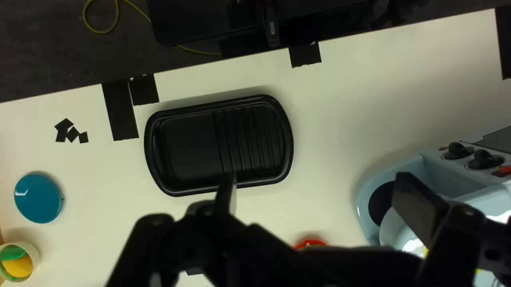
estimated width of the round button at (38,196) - 10.4 cm
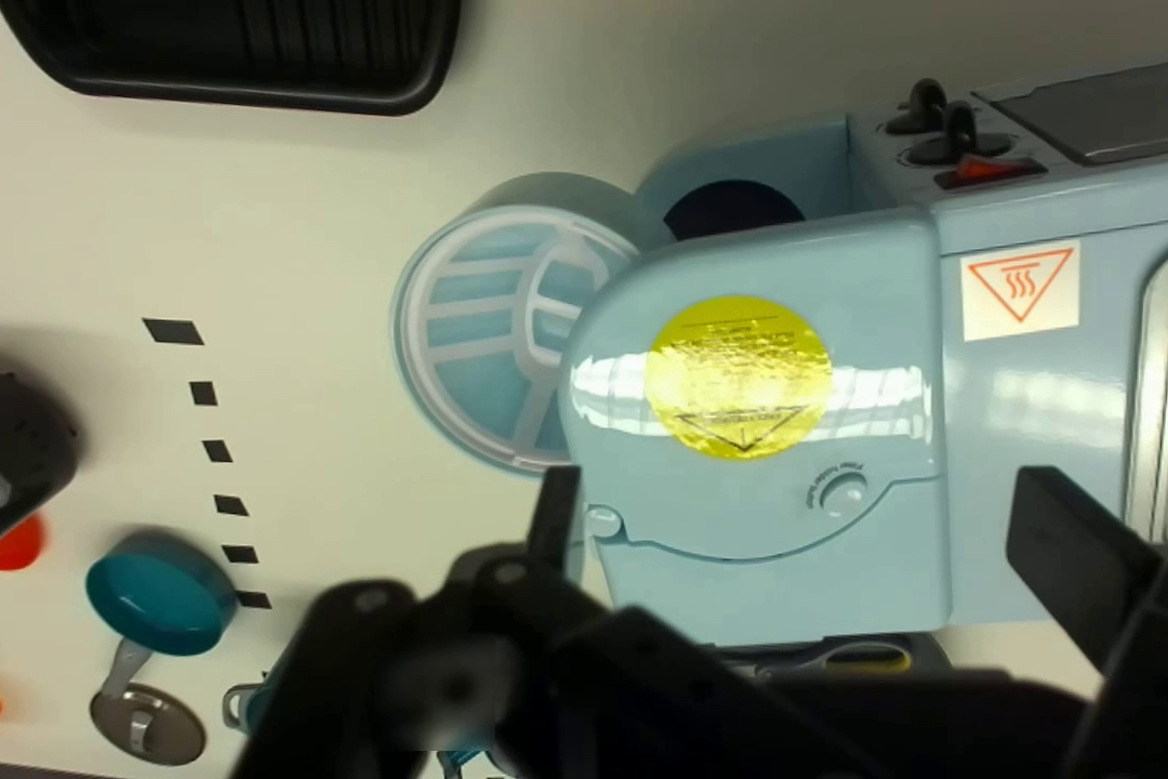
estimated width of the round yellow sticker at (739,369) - 6.5 cm
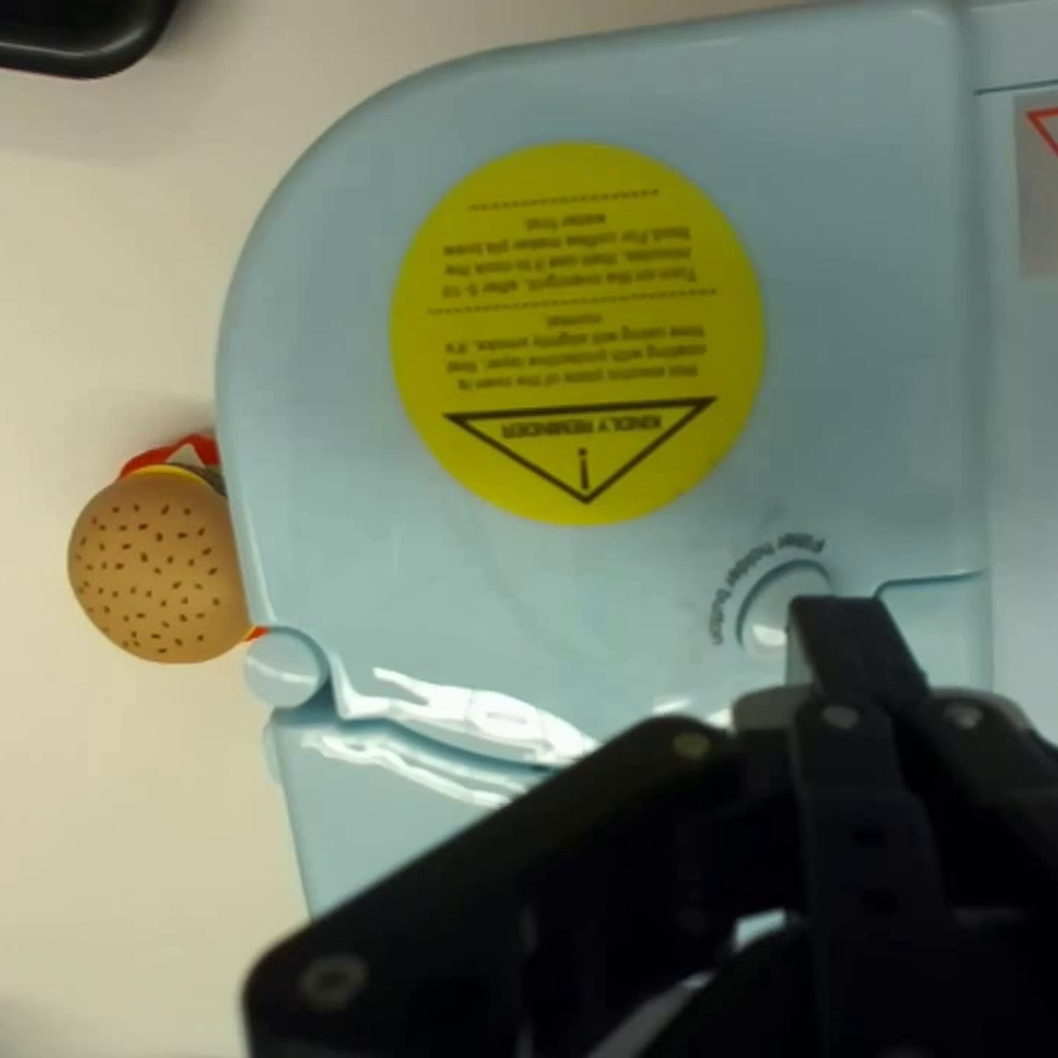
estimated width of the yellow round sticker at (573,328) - 6.4 cm
